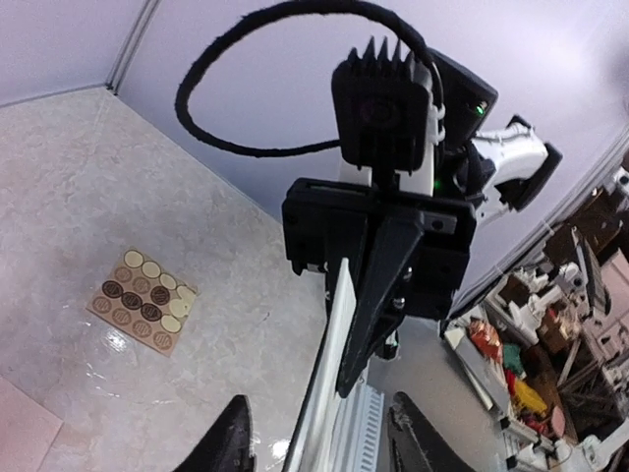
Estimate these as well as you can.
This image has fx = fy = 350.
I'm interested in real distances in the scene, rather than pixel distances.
Query: how far away is the point at (19, 146) from the point at (598, 375)
Answer in a sentence.
Result: Taking depth into account, the point at (598, 375) and the point at (19, 146) are 4129 millimetres apart.
Query: Find the depth of the point at (131, 142). Answer in a sentence.
Result: Relative to the camera, the point at (131, 142) sits at a depth of 590 millimetres.
Query: Can you tell how far the point at (51, 15) is from the camera? Answer in a sentence.
Result: In this image, the depth of the point at (51, 15) is roughly 404 millimetres.
Query: I need to know: is the point at (473, 441) nearer the camera than the point at (156, 419) is?
Result: no
Query: Please verify whether the lens is less than 5000 millimetres from the point at (613, 268).
Result: yes
